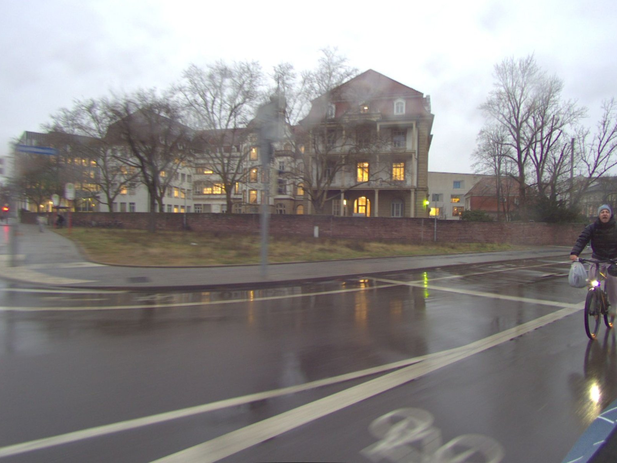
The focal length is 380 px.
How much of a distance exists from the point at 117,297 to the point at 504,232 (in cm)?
3849

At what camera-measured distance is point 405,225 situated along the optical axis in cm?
3847

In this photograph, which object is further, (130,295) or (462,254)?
(462,254)

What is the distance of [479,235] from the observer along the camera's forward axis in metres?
38.1

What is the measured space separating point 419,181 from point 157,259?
1678 inches

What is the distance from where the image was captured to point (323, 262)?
14.9 m

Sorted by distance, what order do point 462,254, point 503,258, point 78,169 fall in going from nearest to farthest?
1. point 503,258
2. point 462,254
3. point 78,169

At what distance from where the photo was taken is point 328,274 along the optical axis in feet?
39.2

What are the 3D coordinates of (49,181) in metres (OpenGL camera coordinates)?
(-38.57, 7.21, -56.32)

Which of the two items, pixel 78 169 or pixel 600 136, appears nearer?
pixel 600 136

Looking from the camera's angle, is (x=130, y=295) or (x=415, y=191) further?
(x=415, y=191)

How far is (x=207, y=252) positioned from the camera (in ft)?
47.2

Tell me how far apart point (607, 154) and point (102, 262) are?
164 feet

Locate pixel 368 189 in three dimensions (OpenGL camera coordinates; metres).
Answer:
(8.10, 5.52, -52.03)

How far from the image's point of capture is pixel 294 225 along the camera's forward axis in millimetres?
41612

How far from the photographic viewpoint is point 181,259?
524 inches

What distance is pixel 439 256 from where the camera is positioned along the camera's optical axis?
19212mm

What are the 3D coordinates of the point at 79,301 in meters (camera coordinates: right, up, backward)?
(-4.55, -1.34, -7.56)

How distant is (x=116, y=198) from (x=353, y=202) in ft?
151

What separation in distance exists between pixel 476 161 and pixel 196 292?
71279 millimetres

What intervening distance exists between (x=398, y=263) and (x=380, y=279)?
3.93 metres

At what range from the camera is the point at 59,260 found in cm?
1248

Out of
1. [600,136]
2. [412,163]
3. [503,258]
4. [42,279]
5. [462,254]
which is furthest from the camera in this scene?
[412,163]
